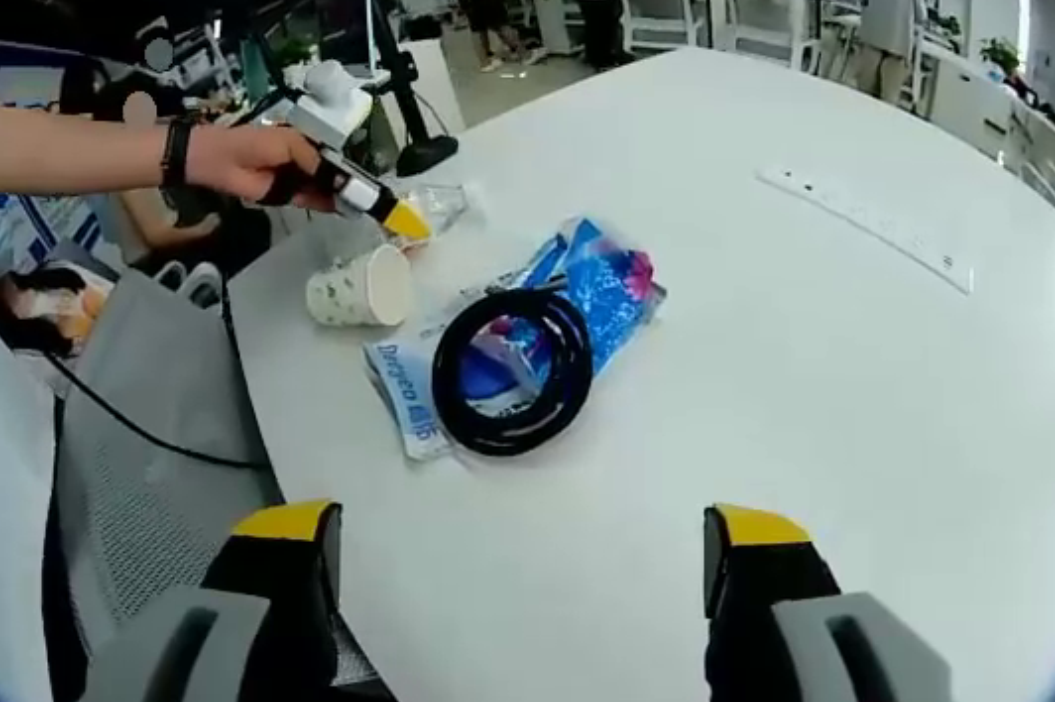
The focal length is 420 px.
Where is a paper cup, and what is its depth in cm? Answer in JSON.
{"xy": [365, 288], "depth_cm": 32.6}
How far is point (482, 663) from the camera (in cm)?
17.0
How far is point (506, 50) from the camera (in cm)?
386.1
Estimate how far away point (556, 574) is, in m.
0.202
